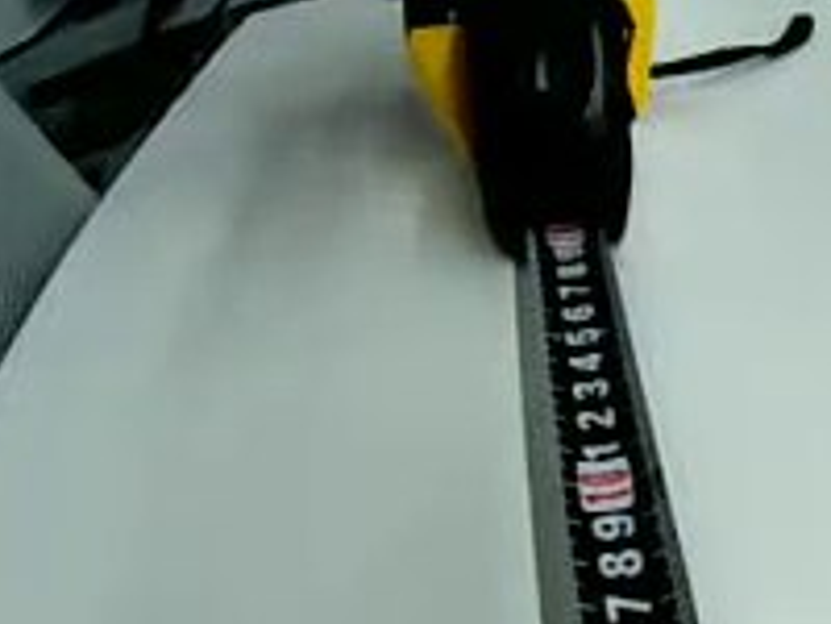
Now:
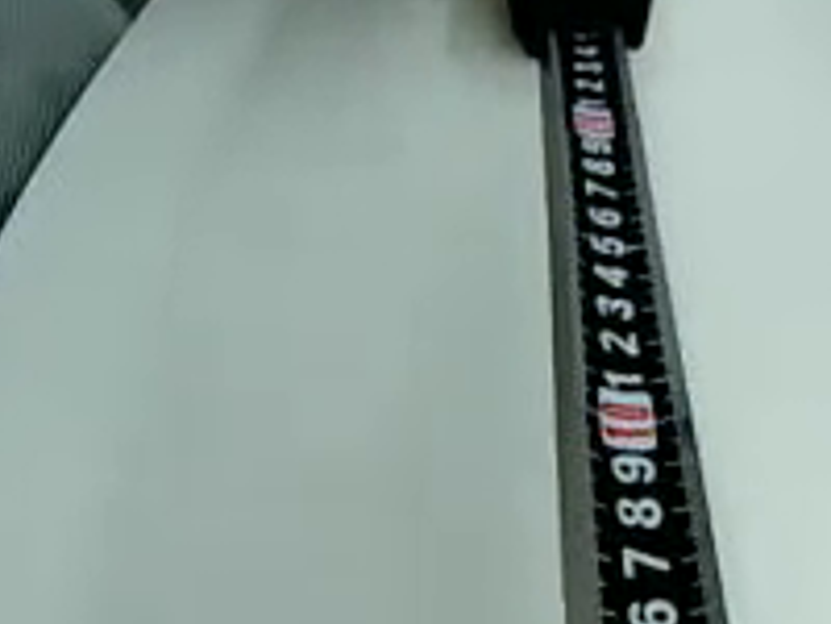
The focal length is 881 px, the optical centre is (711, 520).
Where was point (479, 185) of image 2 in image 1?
[460, 389]
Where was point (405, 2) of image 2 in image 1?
[377, 187]
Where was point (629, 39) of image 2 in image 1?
[609, 236]
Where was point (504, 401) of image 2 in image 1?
out of view
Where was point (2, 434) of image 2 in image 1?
out of view
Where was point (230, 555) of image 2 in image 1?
out of view
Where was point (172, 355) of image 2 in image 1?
[144, 571]
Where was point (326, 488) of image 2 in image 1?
out of view
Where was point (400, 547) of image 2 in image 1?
out of view
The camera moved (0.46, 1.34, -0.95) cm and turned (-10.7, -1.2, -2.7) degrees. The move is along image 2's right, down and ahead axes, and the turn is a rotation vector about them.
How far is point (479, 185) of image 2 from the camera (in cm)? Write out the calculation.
Same point in image 1: (460, 389)
Lens distortion: too large to triangulate
Depth ≈ 21.3 cm
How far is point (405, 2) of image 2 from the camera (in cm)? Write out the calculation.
Same point in image 1: (377, 187)
Lens distortion: too large to triangulate
Depth ≈ 27.4 cm
